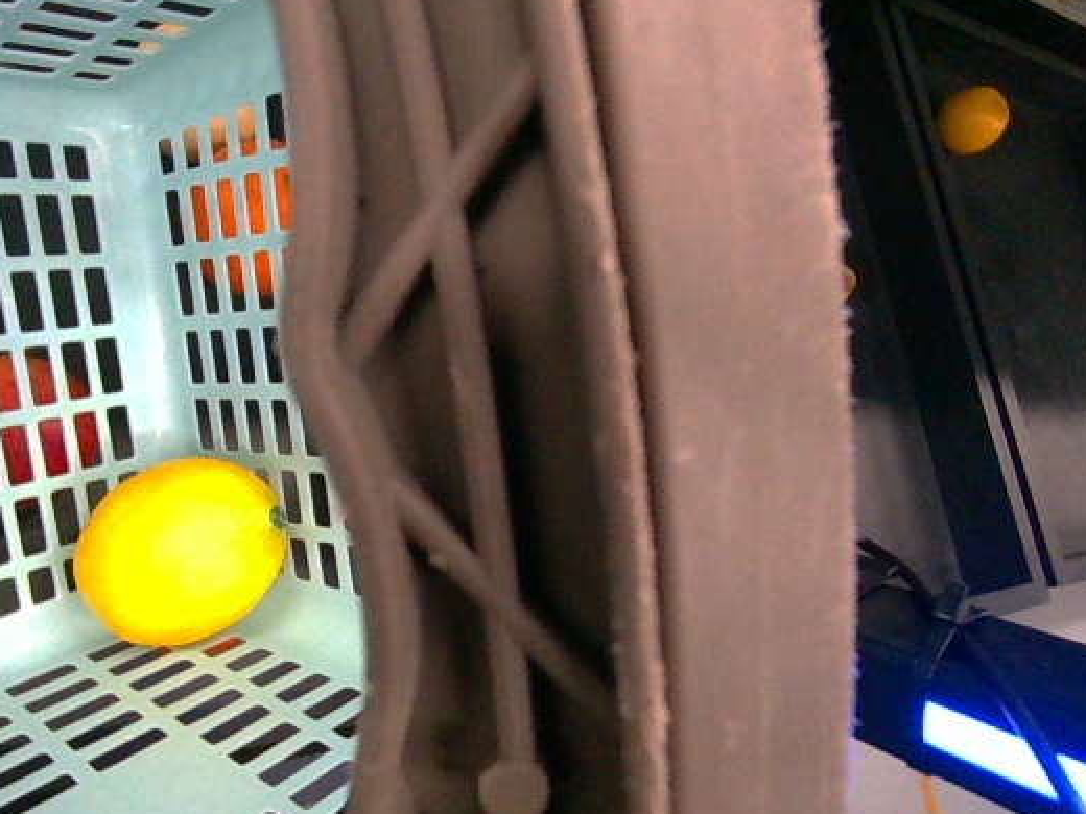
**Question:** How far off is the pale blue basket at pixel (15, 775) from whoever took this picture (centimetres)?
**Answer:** 25.1 cm.

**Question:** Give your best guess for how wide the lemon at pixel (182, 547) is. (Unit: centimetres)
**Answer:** 7.5 cm.

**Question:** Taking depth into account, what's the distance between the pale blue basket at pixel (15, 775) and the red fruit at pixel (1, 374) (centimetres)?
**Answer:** 13.6 cm.

